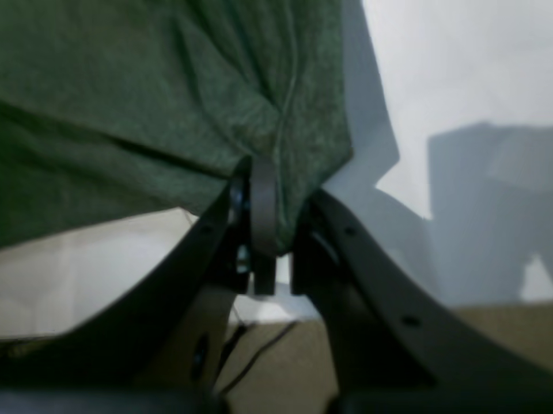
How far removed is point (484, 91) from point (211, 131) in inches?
3.80

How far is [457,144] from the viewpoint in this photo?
0.105 meters

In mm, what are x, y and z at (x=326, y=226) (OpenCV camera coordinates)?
(13, 5, 85)

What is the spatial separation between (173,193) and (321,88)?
8.0cm

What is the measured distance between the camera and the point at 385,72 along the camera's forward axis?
0.105 meters

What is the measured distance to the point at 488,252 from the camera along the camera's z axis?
0.115m

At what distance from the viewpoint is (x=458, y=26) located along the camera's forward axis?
93 mm

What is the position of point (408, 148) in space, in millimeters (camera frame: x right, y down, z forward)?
(47, -21, 112)

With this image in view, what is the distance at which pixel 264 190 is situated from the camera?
0.092 meters

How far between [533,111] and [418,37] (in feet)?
0.135

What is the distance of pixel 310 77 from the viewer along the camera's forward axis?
0.104 meters

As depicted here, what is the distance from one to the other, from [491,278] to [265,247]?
0.291ft

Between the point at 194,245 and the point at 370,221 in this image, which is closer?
the point at 194,245

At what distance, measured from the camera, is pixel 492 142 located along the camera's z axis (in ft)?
0.333

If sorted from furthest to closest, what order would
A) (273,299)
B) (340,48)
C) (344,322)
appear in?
1. (273,299)
2. (340,48)
3. (344,322)

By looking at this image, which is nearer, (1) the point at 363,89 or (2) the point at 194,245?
(2) the point at 194,245

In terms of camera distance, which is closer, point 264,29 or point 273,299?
point 264,29

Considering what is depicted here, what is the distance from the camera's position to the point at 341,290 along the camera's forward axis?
73mm

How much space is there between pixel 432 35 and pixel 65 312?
299 millimetres

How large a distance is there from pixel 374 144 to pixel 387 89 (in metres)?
0.019

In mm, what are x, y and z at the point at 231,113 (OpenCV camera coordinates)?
(-17, -36, 123)

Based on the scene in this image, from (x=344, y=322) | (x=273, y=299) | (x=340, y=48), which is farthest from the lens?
(x=273, y=299)

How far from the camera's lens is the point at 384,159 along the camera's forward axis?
116mm
